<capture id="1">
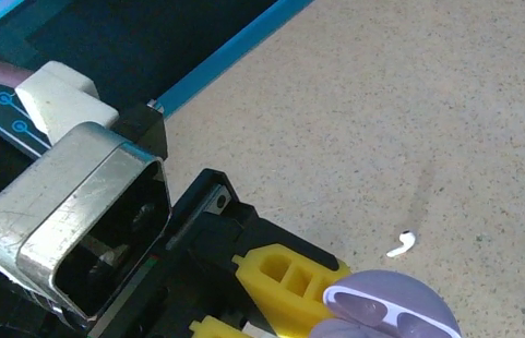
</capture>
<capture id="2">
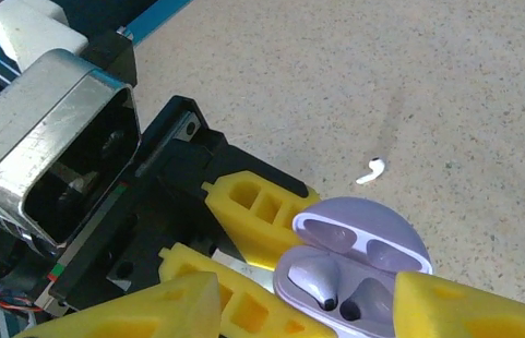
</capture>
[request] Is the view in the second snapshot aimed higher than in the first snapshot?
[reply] no
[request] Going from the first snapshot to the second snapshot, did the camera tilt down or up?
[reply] down
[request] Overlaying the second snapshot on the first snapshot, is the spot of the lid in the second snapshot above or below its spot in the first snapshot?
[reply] above
